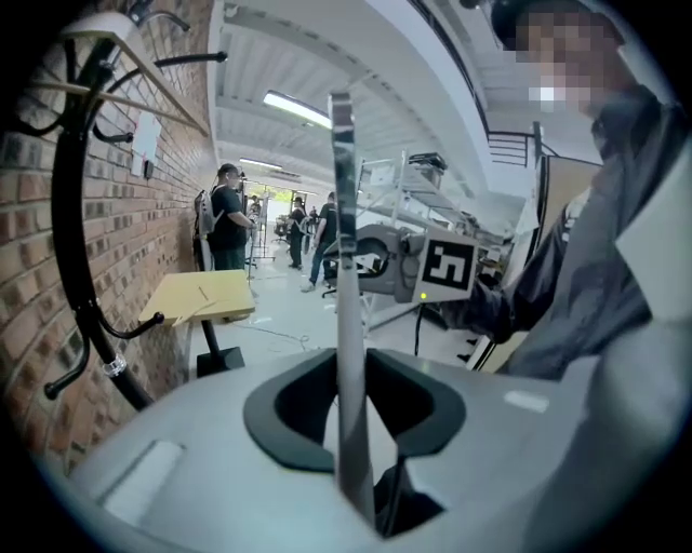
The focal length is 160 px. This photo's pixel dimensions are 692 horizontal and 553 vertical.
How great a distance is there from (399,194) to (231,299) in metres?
1.522

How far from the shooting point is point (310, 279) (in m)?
2.802

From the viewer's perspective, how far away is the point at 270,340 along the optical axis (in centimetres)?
152.5

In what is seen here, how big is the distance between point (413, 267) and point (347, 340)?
0.452 feet

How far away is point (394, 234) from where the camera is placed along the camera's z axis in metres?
0.216

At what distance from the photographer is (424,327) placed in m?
2.121

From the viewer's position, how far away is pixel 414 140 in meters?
2.256

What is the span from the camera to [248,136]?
2.688 metres

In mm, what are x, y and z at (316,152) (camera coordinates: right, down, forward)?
(-776, -2983, 3538)

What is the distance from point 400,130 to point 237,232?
9.138 ft

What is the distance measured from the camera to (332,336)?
175.3cm

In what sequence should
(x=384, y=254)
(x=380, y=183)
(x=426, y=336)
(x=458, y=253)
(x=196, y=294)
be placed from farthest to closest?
1. (x=426, y=336)
2. (x=380, y=183)
3. (x=196, y=294)
4. (x=384, y=254)
5. (x=458, y=253)

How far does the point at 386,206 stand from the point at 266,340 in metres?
1.860

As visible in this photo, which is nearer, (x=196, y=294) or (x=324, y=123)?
(x=196, y=294)

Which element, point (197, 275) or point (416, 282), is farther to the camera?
point (197, 275)

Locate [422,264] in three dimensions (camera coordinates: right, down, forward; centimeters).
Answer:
(8.8, -0.8, 18.2)

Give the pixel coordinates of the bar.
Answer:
(344, 325)

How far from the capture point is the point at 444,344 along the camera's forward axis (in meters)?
1.818
